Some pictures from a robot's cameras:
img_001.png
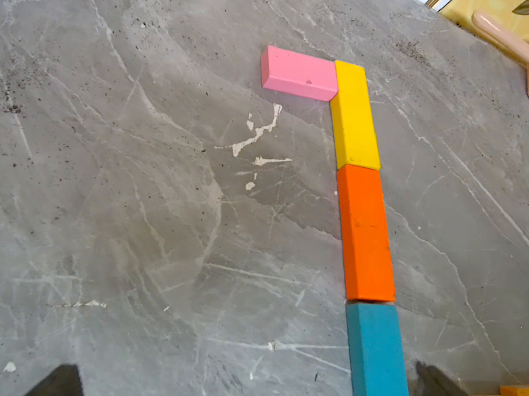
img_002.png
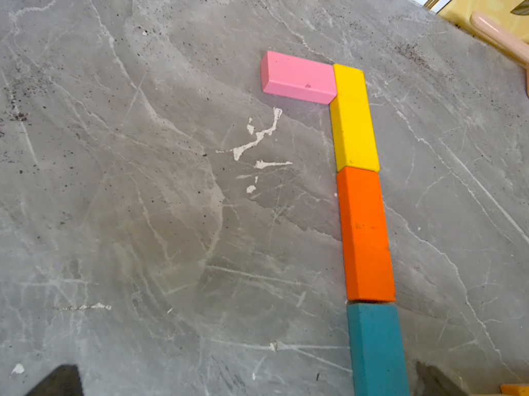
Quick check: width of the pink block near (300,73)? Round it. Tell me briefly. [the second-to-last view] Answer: 3 cm or so.
